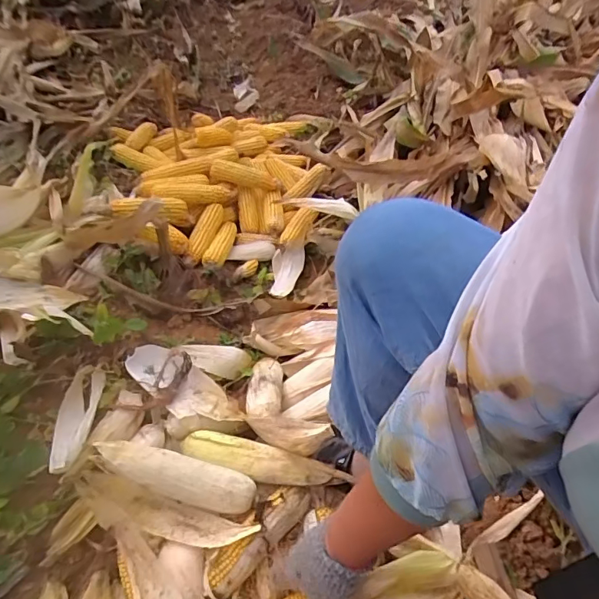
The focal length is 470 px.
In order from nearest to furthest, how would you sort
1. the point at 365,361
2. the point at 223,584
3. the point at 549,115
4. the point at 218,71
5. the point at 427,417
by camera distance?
1. the point at 427,417
2. the point at 365,361
3. the point at 223,584
4. the point at 549,115
5. the point at 218,71

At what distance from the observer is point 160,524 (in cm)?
61.5

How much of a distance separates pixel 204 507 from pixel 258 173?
0.913 metres

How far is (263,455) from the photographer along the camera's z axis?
676 millimetres

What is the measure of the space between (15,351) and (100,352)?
0.509 ft

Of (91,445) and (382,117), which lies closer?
(91,445)

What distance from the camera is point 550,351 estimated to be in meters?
0.236

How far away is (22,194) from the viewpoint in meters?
1.046

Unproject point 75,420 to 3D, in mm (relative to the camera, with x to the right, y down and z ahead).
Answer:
(-343, 186, 721)

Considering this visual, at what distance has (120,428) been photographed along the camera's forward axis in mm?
685

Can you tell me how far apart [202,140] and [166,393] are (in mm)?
914

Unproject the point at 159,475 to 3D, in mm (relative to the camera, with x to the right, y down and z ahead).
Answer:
(-186, 234, 624)

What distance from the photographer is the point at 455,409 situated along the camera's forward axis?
32.0cm

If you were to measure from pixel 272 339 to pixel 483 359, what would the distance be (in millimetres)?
697

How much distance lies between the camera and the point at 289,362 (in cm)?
93.0

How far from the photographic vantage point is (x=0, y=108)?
1488 mm

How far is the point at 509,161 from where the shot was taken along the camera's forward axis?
119.2 cm

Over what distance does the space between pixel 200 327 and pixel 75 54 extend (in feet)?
6.811

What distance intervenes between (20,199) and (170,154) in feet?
1.704

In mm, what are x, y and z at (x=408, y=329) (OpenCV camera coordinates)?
(97, 27, 421)

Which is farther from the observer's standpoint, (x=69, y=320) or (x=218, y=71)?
(x=218, y=71)

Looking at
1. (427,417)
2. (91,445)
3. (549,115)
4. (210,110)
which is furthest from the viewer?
(210,110)

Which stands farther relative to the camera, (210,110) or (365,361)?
(210,110)
